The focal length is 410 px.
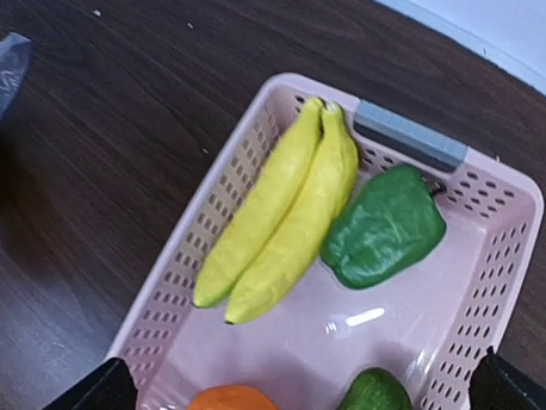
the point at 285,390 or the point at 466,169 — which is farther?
the point at 285,390

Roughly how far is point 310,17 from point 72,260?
0.34 m

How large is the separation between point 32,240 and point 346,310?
30.0 centimetres

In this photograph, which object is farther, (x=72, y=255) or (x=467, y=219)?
(x=72, y=255)

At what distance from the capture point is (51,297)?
0.33 metres

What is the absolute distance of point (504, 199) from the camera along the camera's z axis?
0.25 meters

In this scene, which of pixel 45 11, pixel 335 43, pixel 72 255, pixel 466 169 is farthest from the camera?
pixel 45 11

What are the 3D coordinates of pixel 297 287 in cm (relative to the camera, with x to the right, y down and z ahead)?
(1.9, 6.5, 31.2)

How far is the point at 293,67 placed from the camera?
37.0 cm

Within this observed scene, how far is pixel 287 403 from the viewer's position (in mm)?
288

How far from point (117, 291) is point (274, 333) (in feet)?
0.46

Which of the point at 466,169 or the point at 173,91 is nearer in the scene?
the point at 466,169

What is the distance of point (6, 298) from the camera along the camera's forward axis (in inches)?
13.32

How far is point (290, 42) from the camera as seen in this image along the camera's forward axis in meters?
0.38

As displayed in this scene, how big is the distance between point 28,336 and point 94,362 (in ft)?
0.26

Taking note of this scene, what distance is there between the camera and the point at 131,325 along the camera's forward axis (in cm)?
23.6

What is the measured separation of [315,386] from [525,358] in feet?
0.57

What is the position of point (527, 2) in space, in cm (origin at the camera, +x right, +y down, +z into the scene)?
(23.6, -18.5, 29.0)

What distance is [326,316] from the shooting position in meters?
0.30

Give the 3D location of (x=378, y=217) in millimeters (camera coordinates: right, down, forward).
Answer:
(68, 9, 258)

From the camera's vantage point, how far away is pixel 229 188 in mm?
281

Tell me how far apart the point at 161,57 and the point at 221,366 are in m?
0.30

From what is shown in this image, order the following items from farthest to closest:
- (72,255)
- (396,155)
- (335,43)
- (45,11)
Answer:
1. (45,11)
2. (335,43)
3. (72,255)
4. (396,155)
